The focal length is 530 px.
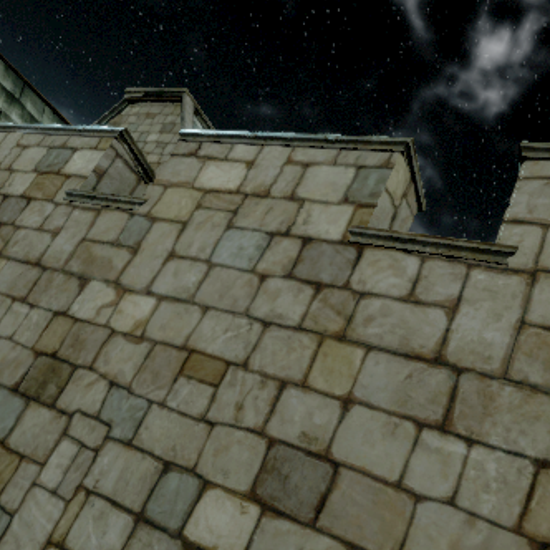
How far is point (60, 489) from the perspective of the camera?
12.0 feet

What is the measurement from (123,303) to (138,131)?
1308 cm

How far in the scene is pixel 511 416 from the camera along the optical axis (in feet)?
8.48

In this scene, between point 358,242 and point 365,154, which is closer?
point 358,242

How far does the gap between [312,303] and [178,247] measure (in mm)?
1444

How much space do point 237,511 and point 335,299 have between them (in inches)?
56.5

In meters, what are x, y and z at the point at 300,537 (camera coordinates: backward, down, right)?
(-2.74, 1.41, 0.14)

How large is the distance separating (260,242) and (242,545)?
2.12 meters

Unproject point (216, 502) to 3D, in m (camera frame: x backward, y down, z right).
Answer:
(-3.08, 1.34, -0.34)

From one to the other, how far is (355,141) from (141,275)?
203 cm

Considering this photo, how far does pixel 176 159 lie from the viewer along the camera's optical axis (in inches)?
203

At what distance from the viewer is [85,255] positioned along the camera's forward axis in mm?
4963

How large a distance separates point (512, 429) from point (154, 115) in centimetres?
1570

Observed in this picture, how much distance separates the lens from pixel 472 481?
8.21ft

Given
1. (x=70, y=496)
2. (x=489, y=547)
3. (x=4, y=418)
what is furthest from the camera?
(x=4, y=418)

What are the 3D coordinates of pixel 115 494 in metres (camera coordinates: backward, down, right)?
(-3.43, 1.41, -1.01)

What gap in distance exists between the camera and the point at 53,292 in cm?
488

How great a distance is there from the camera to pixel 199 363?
12.1ft

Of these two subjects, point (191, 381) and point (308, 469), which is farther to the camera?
point (191, 381)

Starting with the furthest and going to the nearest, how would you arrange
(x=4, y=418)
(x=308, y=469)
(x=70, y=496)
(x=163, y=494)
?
1. (x=4, y=418)
2. (x=70, y=496)
3. (x=163, y=494)
4. (x=308, y=469)

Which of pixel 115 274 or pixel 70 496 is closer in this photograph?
pixel 70 496

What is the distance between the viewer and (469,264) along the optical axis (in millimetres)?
3172

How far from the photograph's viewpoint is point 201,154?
5.03 meters
